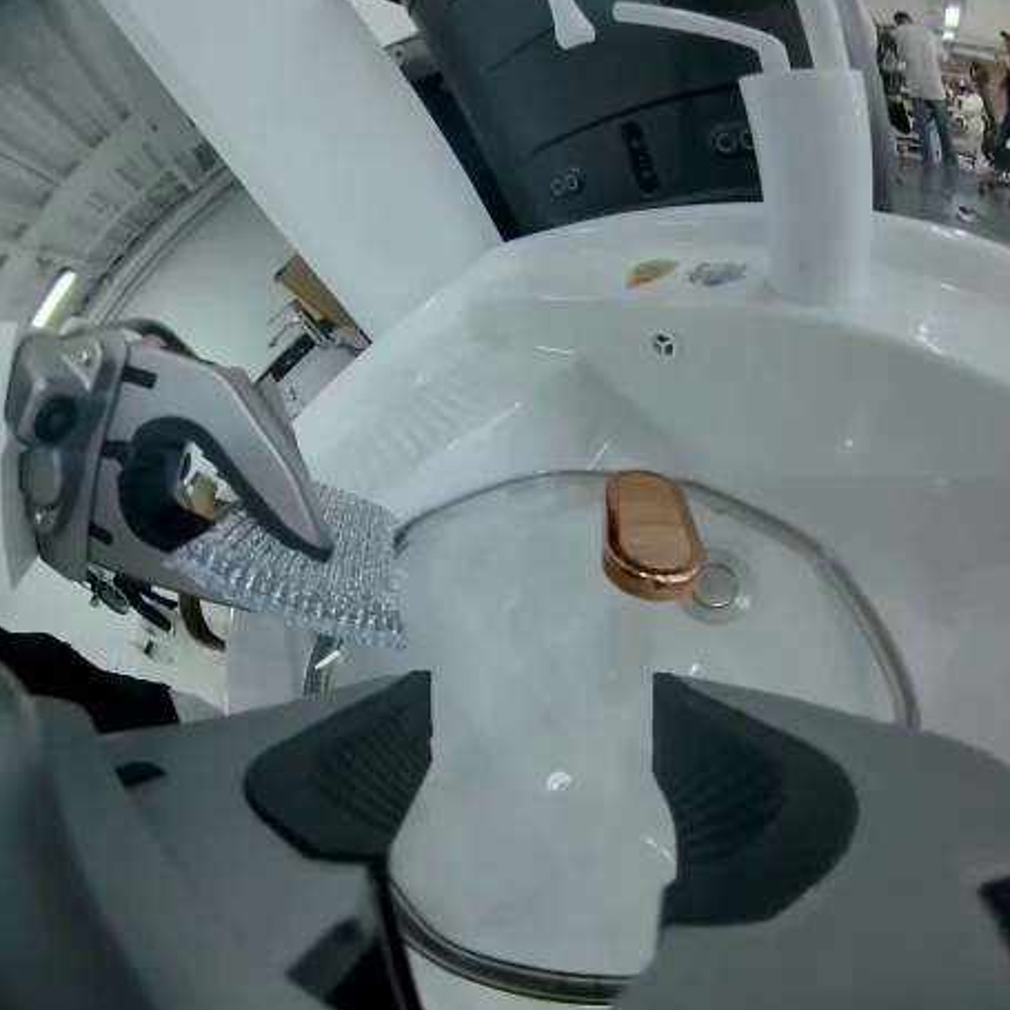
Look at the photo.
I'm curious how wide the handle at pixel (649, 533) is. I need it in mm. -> Just about 37 mm.
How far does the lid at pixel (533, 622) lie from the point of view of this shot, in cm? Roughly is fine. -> Looks like 26 cm.
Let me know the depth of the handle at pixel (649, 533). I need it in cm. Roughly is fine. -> I'd say 12 cm.
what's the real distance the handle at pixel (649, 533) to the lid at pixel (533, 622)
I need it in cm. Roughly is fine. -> Looks like 17 cm.
